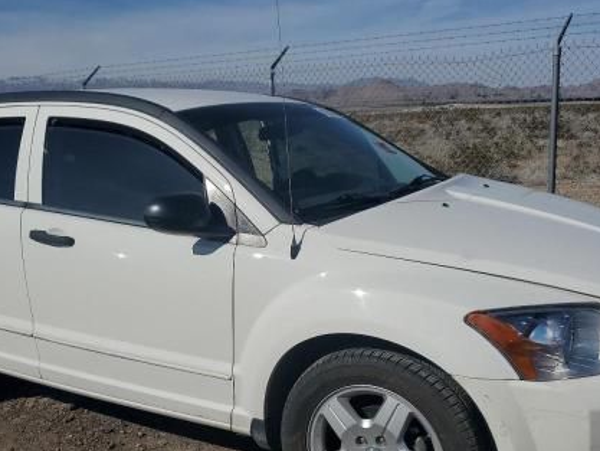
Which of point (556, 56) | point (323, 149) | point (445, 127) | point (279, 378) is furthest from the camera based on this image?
point (445, 127)

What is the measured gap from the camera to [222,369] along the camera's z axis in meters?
3.26

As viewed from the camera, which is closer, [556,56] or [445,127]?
[556,56]

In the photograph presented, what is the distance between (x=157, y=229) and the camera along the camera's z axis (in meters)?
3.34

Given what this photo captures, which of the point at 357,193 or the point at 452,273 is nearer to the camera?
the point at 452,273

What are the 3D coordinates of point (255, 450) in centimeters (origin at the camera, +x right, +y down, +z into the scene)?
(-22, 111, 390)

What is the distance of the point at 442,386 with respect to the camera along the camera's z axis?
108 inches

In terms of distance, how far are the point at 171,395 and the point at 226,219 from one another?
821 millimetres

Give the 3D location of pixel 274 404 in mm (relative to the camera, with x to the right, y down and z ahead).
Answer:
(-104, 720, 3201)

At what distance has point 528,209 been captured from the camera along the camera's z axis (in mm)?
3557

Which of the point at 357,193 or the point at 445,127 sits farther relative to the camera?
the point at 445,127

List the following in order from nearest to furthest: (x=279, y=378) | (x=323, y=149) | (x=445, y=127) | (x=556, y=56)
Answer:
(x=279, y=378)
(x=323, y=149)
(x=556, y=56)
(x=445, y=127)

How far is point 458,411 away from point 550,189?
16.3 feet

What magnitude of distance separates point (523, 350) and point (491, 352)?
0.33 feet

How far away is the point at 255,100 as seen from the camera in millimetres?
4202

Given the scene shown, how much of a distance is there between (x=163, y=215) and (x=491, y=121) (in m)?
21.1

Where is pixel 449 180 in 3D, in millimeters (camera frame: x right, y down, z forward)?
(762, -226, 4136)

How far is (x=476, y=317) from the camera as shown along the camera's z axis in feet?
8.87

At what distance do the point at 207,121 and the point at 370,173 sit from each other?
84 centimetres

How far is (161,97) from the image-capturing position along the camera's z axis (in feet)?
12.8

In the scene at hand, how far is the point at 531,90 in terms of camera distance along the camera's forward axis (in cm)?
886

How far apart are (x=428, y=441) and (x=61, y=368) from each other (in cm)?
183

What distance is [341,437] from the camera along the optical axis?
2968mm
